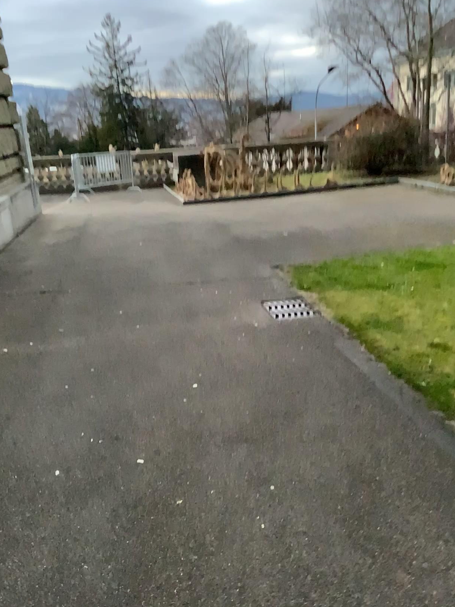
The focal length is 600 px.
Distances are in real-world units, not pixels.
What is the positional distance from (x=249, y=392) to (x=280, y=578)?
147 centimetres

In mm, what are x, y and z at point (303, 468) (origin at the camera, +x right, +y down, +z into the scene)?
(338, 737, 2654)

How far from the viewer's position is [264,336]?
429 cm

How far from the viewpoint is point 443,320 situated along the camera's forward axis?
4.27 m

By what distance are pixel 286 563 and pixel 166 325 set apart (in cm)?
272

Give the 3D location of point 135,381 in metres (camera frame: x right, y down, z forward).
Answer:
(-0.57, 0.48, 3.63)

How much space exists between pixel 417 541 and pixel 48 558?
134cm

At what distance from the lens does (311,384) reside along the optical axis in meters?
3.50

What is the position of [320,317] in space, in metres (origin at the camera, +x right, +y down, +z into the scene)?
(0.72, 0.11, 4.63)

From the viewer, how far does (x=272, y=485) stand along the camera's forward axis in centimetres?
254

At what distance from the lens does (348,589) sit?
196 centimetres

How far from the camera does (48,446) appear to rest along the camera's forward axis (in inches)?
115

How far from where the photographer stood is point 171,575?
205 cm

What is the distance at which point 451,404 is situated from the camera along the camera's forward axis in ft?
10.2

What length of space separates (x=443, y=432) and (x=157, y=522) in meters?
1.45

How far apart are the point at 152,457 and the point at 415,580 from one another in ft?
4.24

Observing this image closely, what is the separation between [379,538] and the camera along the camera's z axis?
7.16 feet

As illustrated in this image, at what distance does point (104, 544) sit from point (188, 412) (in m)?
1.09
